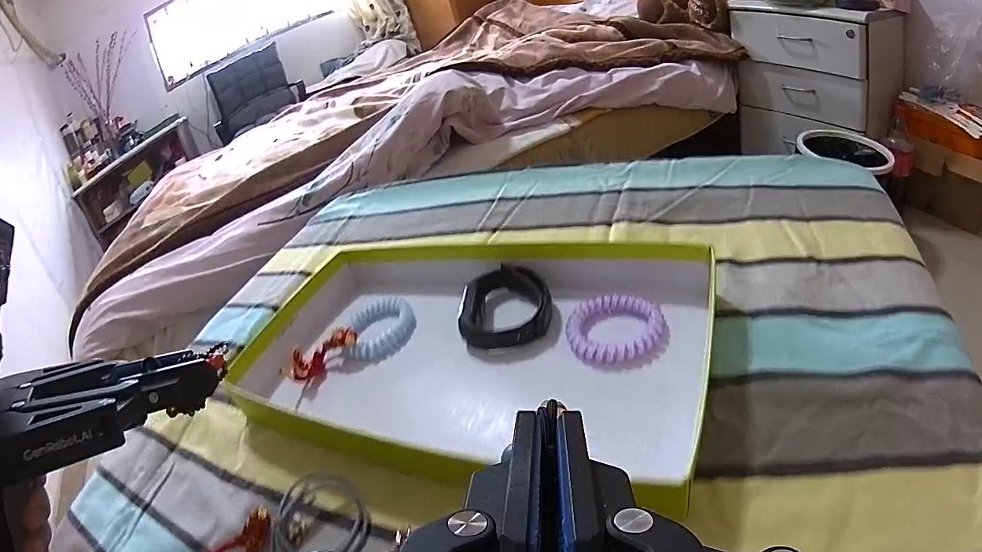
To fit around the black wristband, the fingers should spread 5.4 centimeters.
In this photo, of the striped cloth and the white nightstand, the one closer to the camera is the striped cloth.
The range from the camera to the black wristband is 30.3 centimeters.
